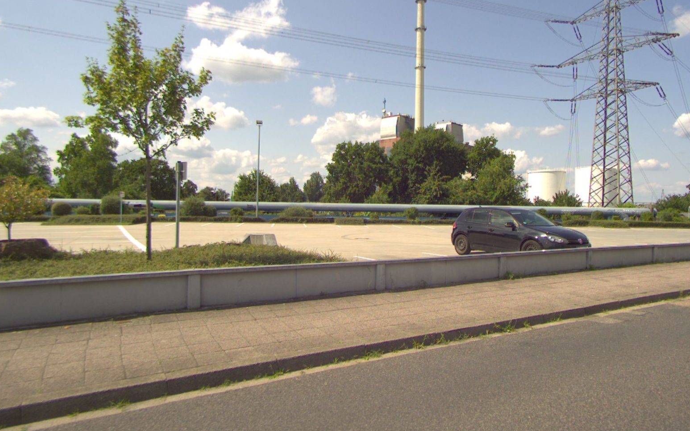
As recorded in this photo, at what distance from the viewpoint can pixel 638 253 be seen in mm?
11675

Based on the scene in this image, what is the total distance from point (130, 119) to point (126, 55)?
96 centimetres

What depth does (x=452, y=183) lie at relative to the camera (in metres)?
55.0

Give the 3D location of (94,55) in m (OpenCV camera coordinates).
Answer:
(-3.79, -2.33, 6.62)

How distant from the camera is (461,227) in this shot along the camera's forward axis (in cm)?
1373

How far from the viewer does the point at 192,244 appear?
7232 mm

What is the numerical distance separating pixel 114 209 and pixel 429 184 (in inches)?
1406

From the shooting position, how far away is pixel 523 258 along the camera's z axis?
9.41m

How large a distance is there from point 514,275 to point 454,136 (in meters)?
74.5

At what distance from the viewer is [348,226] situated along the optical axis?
76.1 ft

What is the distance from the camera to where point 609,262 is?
10064 millimetres

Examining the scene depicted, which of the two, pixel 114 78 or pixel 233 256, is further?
pixel 114 78

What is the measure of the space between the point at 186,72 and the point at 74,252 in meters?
3.34

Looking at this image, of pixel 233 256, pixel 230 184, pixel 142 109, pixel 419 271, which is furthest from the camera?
pixel 230 184

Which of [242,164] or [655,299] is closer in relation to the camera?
[655,299]

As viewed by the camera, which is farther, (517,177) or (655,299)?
(517,177)

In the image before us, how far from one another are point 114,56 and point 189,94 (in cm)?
124

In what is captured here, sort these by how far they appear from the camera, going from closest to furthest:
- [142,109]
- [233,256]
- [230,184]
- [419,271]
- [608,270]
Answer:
[233,256] → [142,109] → [419,271] → [608,270] → [230,184]

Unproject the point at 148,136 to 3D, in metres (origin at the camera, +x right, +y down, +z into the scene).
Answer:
(-3.31, -1.27, 7.39)

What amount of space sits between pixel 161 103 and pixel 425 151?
74632 millimetres

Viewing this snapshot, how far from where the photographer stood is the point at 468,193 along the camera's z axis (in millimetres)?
53893

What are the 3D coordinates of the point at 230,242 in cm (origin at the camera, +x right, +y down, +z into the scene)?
(-190, 43, 733)

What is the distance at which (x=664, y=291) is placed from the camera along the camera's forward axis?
7.64 meters
